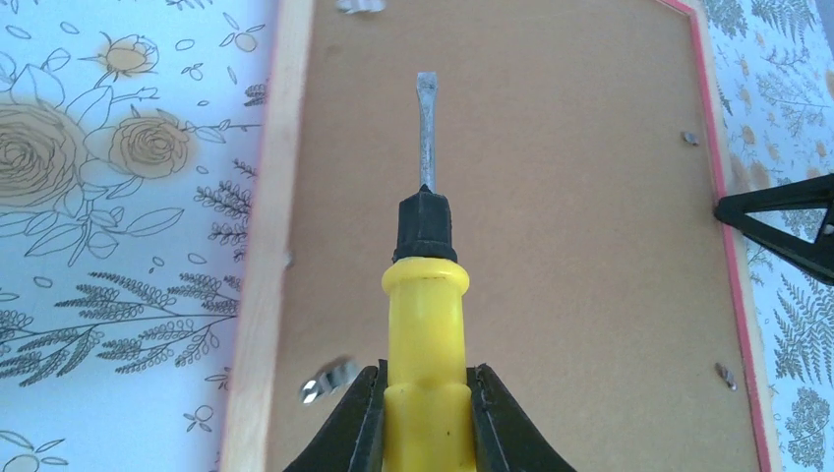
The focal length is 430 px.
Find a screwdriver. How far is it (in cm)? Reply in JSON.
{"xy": [430, 438], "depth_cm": 7.2}
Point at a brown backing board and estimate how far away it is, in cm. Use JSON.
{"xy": [574, 182], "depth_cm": 26.5}
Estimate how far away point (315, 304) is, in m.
0.182
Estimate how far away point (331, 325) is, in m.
0.183
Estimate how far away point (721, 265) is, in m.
0.316
